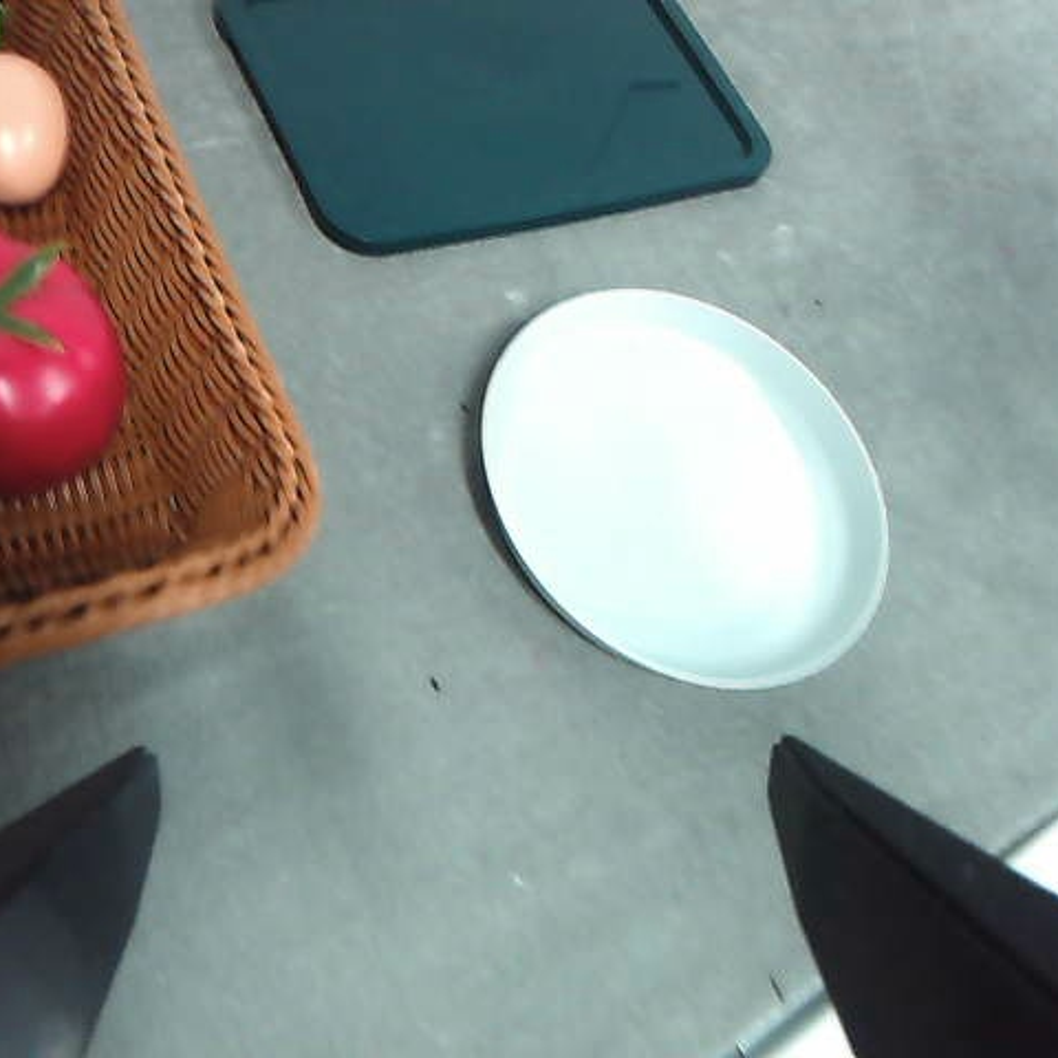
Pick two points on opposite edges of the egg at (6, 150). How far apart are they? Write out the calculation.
Real size ≈ 5.4 cm
Opposite edges: (6, 54), (6, 206)
Apparent size = 206 − 54 = 152 px
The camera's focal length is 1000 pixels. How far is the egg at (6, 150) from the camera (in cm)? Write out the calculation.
Depth = focal length × real size / apparent size = 1000 × 5.4 / 152 = 35.5 cm
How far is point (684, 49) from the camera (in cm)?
57.4
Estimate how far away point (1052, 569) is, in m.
0.490
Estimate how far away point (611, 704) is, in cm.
38.5
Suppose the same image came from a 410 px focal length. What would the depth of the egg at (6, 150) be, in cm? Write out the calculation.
Depth = focal length × real size / apparent size = 410 × 5.4 / 152 = 14.6 cm
